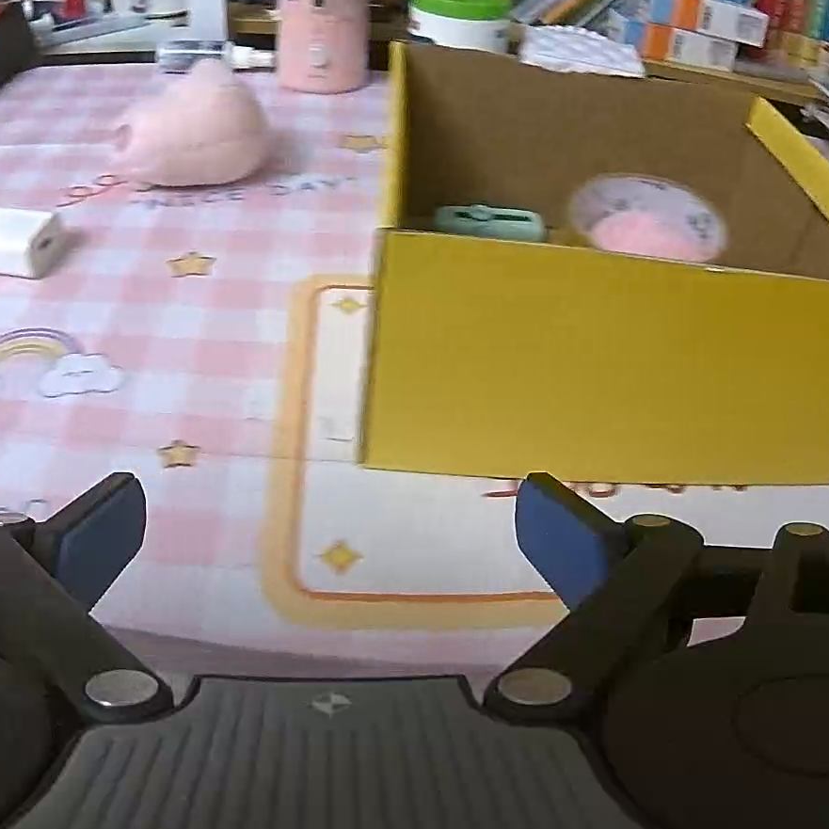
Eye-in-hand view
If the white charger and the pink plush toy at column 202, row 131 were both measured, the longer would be the pink plush toy.
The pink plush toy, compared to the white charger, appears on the right side in the image.
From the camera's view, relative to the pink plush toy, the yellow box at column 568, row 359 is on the right.
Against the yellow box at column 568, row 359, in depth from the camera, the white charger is farther.
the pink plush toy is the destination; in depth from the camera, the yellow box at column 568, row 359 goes farther
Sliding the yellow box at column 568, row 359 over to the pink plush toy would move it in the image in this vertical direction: up.
